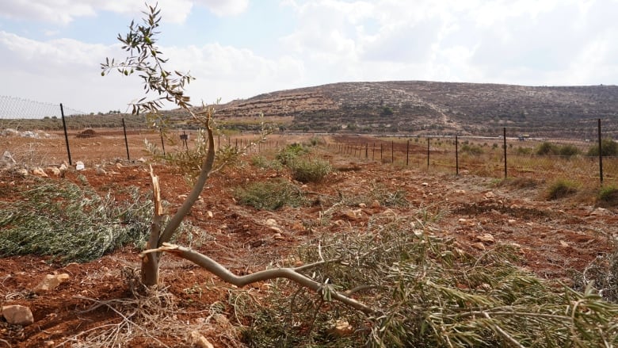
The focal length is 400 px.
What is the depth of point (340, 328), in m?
2.227
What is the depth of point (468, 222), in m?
6.314
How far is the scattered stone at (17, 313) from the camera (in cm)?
223.6
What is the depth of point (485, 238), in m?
5.227
